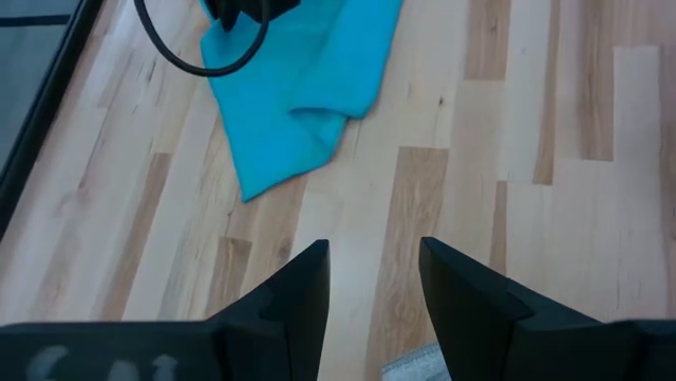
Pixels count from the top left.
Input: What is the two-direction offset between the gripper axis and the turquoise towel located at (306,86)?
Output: Left: 5 cm, up: 4 cm
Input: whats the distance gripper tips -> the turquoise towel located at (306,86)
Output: About 30 cm
